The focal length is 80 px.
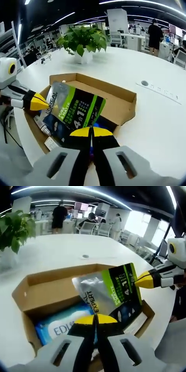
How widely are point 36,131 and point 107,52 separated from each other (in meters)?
0.832

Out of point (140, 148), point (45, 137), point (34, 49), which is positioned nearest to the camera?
point (140, 148)

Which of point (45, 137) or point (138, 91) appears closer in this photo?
point (45, 137)

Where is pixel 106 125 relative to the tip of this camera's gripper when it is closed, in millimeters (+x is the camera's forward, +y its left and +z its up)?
(56, -24, -26)

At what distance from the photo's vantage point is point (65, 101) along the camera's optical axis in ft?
0.539

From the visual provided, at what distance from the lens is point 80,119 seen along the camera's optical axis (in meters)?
0.145

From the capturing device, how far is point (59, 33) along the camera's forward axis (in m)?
4.681

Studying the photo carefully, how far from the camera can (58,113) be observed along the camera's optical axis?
0.164m

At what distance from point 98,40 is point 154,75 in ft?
1.350

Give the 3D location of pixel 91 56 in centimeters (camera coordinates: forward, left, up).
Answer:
(60.2, 1.3, 29.0)

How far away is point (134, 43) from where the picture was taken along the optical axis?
7.210 ft

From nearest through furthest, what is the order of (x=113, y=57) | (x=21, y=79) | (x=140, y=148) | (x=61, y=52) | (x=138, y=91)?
(x=140, y=148) < (x=138, y=91) < (x=113, y=57) < (x=21, y=79) < (x=61, y=52)

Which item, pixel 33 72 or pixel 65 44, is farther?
pixel 33 72

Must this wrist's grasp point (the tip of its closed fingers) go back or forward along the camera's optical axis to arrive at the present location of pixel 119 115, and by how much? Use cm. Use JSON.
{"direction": "forward", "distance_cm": 6.2}

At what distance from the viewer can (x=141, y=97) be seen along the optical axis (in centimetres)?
30.1

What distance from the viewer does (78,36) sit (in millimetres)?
403

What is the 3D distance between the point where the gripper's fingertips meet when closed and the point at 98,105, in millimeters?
33

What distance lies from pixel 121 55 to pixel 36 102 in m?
0.722

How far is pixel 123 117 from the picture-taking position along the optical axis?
0.597ft

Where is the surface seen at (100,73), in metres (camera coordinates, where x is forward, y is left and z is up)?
(0.470, -0.042, 0.115)

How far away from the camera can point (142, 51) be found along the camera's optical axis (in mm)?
2285

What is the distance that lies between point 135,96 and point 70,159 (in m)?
0.265

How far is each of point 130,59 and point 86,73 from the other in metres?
0.379

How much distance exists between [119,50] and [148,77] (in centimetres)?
51.4

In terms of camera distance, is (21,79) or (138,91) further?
(21,79)

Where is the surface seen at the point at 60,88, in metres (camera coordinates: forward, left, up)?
(0.182, 0.077, 0.010)

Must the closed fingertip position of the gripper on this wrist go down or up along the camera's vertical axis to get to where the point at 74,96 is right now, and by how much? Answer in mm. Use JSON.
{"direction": "up", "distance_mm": 47}
